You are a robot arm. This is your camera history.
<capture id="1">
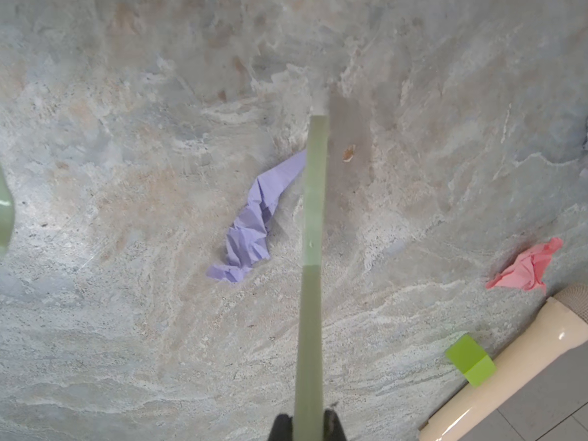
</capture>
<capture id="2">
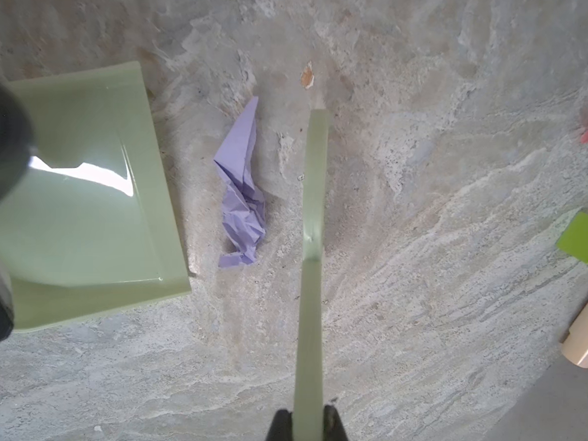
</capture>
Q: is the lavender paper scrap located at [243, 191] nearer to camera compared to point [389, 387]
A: Yes
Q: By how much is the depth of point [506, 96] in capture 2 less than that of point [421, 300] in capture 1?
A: 84 mm
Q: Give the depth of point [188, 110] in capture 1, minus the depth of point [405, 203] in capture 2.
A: -42 mm
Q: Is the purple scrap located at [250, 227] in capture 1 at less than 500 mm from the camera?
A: Yes
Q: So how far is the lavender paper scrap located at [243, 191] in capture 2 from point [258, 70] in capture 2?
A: 66 mm
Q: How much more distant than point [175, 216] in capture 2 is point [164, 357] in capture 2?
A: 39 mm
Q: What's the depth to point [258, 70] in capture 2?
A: 190 mm
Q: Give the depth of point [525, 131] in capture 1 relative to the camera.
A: 261 mm
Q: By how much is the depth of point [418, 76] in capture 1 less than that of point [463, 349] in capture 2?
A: 77 mm
